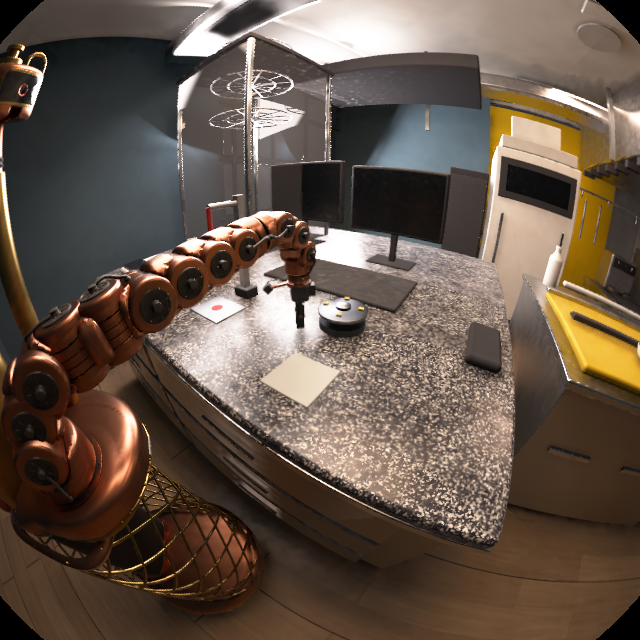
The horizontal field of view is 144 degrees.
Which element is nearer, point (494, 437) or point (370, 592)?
point (494, 437)

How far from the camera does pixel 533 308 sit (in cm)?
115.1

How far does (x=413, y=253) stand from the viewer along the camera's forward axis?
1.64 metres

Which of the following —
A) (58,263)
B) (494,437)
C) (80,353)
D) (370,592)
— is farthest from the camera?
(58,263)

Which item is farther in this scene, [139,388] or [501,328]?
[139,388]

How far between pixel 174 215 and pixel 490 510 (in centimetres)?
267.3

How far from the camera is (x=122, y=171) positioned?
53.83 inches

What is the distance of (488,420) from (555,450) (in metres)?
0.65

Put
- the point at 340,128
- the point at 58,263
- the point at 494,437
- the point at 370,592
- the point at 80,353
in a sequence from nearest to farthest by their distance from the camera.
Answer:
the point at 80,353
the point at 494,437
the point at 370,592
the point at 58,263
the point at 340,128

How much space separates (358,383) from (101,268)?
2168mm

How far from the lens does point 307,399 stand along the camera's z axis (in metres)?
0.53

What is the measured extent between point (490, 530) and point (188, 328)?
3.127 feet

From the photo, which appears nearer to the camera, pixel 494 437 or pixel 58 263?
pixel 494 437

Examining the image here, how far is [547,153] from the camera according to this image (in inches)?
49.91

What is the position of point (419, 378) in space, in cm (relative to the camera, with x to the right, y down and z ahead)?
(25.0, 14.7, 59.5)

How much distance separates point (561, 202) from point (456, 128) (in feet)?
6.38

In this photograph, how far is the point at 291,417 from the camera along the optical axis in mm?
496

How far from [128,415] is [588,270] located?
4.65 m

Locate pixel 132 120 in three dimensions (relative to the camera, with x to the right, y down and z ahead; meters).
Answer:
(-1.532, -1.630, 1.211)

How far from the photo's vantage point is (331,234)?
208.3 cm

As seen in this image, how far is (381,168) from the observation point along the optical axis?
3.845 ft

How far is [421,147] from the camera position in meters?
2.88

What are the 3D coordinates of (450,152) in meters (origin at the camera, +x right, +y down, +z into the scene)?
(1.821, -2.337, 2.691)
